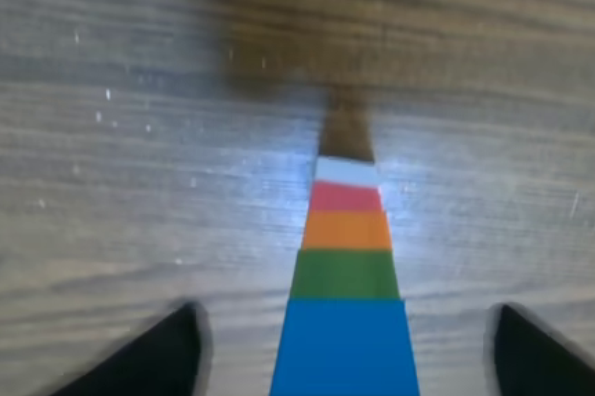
| the blue cube at pixel [345, 380] distance (gripper tips) | 1.9 centimeters |
